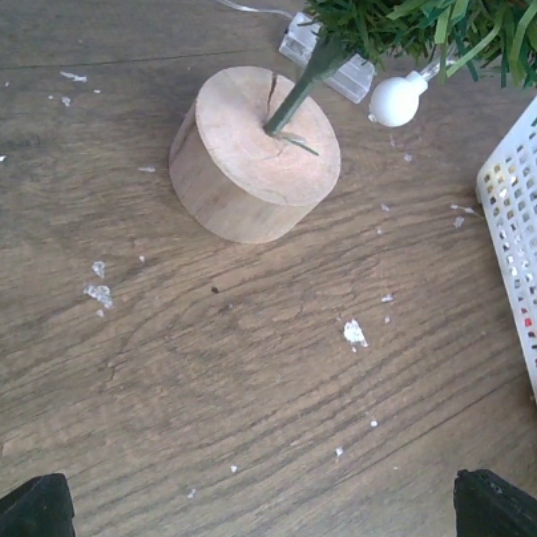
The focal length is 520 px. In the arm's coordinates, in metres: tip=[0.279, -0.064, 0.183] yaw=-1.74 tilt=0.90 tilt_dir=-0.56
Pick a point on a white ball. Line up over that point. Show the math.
White ball: at (394, 104)
Going straight down, the gripper lands at: (104, 515)
Error right in the image ≈ 0.052 m
Error up in the image ≈ 0.122 m
Image right, in the arm's axes = (cos(yaw), sin(yaw)) = (cos(-1.74), sin(-1.74)) = (-0.168, -0.986)
Image up, in the arm's axes = (-sin(yaw), cos(yaw)) = (0.986, -0.168)
Move = error right · image right + error up · image up = 0.052 · (-0.168, -0.986) + 0.122 · (0.986, -0.168) = (0.112, -0.072) m
Goal = tip + move = (0.279, -0.064) + (0.112, -0.072) = (0.391, -0.136) m
Distance to move = √(0.112² + (-0.072)²) = 0.133 m
Lined up before moving (within 0.02 m)? 0.133 ≥ 0.02, so no
